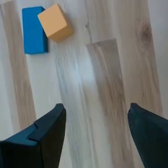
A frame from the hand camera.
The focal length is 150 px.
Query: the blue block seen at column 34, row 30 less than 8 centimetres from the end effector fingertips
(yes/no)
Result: No
